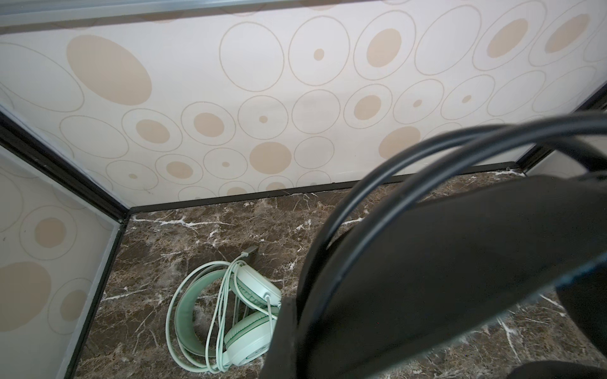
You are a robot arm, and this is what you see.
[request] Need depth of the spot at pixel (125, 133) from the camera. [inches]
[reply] It's 16.6 in away.
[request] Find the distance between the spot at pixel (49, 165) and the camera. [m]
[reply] 0.424 m.
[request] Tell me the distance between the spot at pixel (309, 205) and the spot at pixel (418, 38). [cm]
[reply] That's roughly 39.1 cm.
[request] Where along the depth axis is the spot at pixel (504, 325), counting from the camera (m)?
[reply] Its depth is about 0.415 m.
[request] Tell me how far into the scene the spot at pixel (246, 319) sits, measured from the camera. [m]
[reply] Maybe 0.345 m.
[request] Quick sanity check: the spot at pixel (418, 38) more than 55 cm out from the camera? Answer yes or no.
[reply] no
